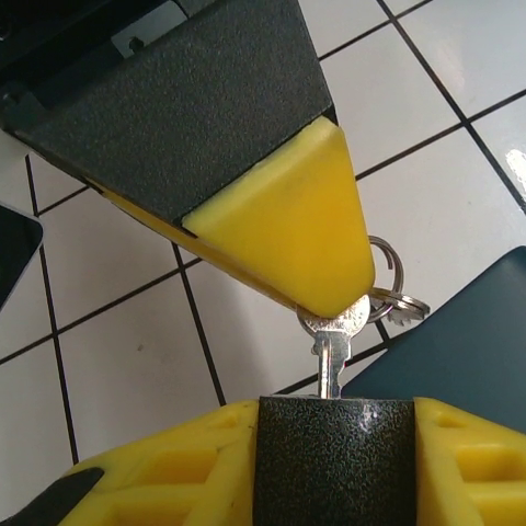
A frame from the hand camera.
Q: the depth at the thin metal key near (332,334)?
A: 97mm
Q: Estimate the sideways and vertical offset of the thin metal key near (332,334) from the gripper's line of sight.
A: 0mm right, 15mm up
